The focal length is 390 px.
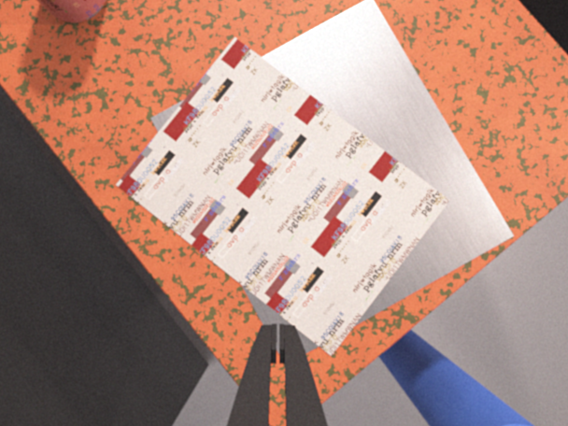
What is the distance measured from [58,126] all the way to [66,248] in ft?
2.380

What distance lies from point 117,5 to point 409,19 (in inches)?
12.97

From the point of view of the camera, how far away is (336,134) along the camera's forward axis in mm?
422

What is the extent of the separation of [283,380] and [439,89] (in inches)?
14.13

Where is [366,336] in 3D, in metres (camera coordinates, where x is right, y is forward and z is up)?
(0.088, 0.412, -0.132)

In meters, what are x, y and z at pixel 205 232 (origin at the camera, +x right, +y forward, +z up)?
(-0.085, 0.418, -0.021)

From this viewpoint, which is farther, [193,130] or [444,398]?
[444,398]

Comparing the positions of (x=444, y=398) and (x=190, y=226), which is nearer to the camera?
(x=190, y=226)

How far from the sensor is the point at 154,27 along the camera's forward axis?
432mm

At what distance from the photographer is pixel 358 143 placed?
1.382 ft

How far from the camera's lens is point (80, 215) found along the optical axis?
1262 millimetres

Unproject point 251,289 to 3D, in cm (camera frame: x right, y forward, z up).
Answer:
(-3.5, 41.4, -8.2)

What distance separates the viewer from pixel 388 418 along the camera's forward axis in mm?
1290

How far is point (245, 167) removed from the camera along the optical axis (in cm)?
42.1

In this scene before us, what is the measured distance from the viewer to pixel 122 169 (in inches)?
16.70

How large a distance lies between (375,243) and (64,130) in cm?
36.3

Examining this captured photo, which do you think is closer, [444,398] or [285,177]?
[285,177]

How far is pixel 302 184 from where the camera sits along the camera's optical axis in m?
0.420

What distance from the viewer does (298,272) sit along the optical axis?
0.415 metres

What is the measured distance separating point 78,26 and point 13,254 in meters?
0.611

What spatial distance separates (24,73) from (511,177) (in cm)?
55.1
